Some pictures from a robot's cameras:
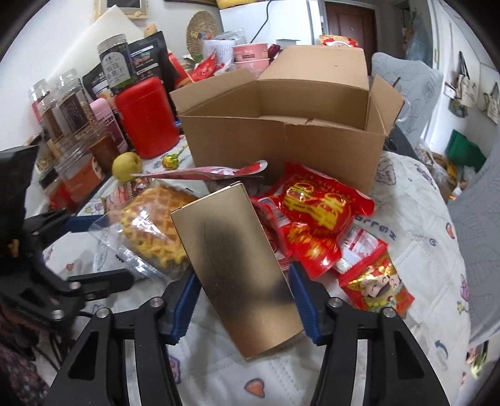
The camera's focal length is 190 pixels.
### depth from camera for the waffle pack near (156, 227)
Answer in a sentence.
Along the camera's viewing axis, the waffle pack near (156, 227) is 0.143 meters out.

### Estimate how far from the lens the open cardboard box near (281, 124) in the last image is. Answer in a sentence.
In camera coordinates, the open cardboard box near (281, 124) in the last image has a depth of 0.152 meters.

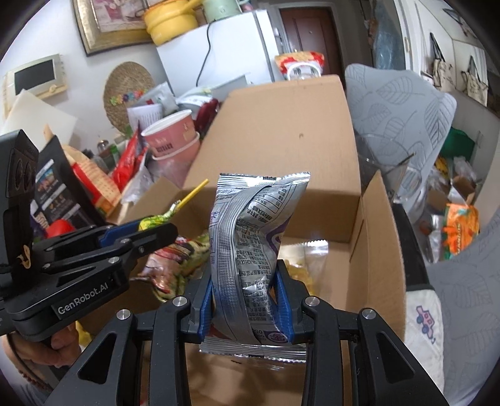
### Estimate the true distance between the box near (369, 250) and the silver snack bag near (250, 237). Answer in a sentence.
Taking depth into account, the box near (369, 250) and the silver snack bag near (250, 237) are 0.103 meters apart.

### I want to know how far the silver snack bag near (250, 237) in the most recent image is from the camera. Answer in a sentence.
From the look of it, the silver snack bag near (250, 237) in the most recent image is 0.094 meters from the camera.

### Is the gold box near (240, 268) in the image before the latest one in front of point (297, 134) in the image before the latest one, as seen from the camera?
yep

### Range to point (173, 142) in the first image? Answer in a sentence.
Along the camera's viewing axis, point (173, 142) in the first image is 0.347 meters out.

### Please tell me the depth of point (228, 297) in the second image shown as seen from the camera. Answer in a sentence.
The depth of point (228, 297) in the second image shown is 0.083 meters.

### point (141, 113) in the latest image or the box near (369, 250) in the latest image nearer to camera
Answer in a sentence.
Of point (141, 113) in the latest image and the box near (369, 250) in the latest image, the camera is closer to the box near (369, 250) in the latest image.

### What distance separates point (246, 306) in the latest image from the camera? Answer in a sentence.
Point (246, 306) in the latest image has a depth from the camera of 0.082 meters.

